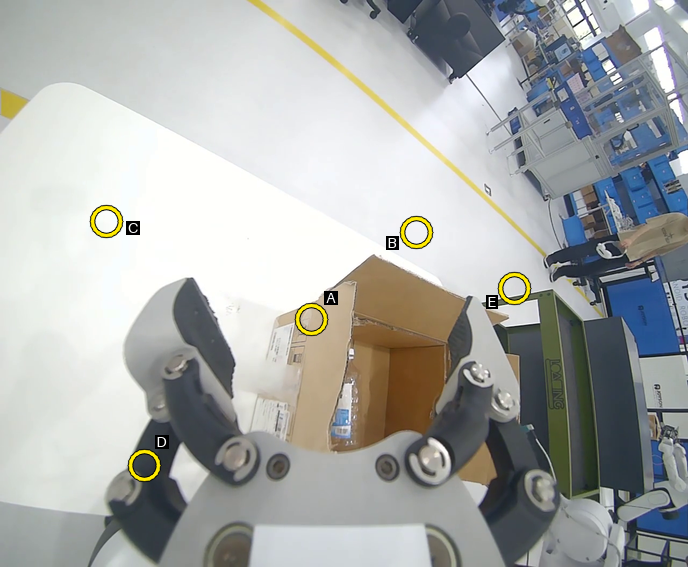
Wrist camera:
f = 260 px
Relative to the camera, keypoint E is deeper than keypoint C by 215.0 cm.
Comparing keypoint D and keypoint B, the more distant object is keypoint B.
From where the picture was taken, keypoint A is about 33.6 cm away.
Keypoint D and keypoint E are 308.0 cm apart.
